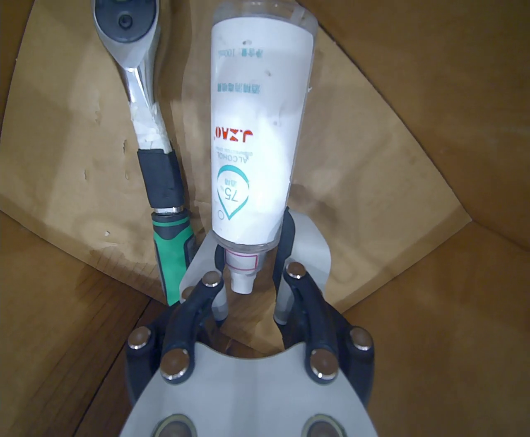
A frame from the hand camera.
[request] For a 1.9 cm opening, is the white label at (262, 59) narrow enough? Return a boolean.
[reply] false
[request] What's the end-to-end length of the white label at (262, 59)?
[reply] Approximately 8.5 cm.
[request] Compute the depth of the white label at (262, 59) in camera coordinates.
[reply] About 6.6 cm.
